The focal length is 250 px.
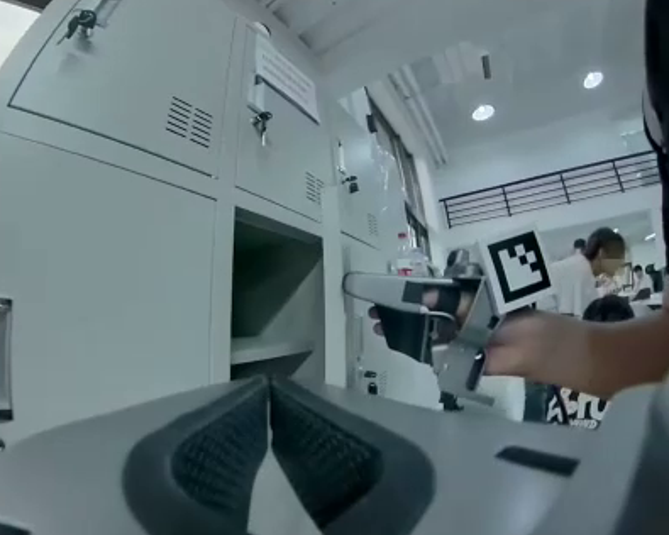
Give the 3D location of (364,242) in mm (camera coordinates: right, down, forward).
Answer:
(83, -66, 705)

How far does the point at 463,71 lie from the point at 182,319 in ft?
18.69

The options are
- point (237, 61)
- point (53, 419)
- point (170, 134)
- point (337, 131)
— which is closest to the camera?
point (53, 419)

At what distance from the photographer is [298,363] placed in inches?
21.91

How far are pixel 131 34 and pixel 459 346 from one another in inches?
21.15

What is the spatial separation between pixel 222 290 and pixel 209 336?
0.194 ft

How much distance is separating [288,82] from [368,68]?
1261mm

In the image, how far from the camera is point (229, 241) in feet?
1.03

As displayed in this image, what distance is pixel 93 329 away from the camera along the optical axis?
6.34 inches

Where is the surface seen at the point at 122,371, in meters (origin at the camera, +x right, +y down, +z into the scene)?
(-0.192, 0.105, 0.179)

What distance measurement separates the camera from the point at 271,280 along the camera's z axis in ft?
2.06

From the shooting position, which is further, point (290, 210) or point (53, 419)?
point (290, 210)

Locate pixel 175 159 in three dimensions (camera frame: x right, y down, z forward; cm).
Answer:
(-18.7, -13.2, 25.1)

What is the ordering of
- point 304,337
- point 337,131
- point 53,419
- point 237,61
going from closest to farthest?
point 53,419 < point 237,61 < point 304,337 < point 337,131

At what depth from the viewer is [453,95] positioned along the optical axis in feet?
14.59

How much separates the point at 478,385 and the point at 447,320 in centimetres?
7.3

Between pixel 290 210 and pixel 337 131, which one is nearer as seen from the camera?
pixel 290 210

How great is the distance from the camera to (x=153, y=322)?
0.700ft

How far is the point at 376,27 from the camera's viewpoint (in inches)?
50.65

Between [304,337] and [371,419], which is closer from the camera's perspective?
[371,419]

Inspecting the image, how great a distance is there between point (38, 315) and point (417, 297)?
1.101ft

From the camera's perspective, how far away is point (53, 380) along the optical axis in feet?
0.40

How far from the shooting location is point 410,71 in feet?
12.92
